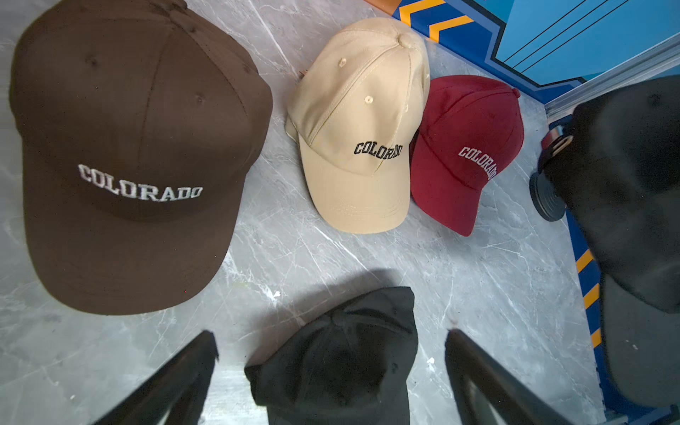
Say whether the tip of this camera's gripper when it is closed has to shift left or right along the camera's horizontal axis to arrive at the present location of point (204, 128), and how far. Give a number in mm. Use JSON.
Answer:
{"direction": "left", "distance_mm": 94}

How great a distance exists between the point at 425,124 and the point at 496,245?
26.8 centimetres

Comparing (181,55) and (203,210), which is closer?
(181,55)

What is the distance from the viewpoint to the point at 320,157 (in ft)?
1.04

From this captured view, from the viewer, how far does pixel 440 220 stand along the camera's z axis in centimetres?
37.4

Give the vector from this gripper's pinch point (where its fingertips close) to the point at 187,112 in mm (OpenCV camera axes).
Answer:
(-101, -113, 71)

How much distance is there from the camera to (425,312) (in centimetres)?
36.5

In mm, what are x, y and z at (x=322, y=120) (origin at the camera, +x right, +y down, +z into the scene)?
(-13, -96, 279)

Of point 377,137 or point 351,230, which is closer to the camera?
point 377,137

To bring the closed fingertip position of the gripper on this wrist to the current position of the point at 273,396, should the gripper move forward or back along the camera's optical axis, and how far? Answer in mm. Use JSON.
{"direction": "forward", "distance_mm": 108}

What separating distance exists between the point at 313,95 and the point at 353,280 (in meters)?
0.23

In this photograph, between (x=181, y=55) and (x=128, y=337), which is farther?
(x=128, y=337)

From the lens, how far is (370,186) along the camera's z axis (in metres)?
0.33

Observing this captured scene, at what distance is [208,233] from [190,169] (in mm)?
84

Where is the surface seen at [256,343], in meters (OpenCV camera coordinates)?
(-0.084, 0.140, 0.263)

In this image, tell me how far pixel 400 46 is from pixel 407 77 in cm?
3.1

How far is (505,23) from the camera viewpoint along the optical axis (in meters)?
0.52

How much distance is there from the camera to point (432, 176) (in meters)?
0.39

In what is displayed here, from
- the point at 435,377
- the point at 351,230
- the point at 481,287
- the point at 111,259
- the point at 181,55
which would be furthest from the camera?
the point at 481,287

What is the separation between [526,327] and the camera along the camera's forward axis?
1.480 ft

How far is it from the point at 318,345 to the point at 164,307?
0.15 meters

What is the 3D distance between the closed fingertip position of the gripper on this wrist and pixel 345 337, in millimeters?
176

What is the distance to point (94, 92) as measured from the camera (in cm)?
14.4

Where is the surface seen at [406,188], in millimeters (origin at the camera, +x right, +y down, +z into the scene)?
(117, -29, 377)

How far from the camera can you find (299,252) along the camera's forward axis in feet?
1.00

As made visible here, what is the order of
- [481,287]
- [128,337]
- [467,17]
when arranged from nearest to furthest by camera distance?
[128,337], [481,287], [467,17]

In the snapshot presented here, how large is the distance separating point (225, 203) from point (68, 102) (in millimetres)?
134
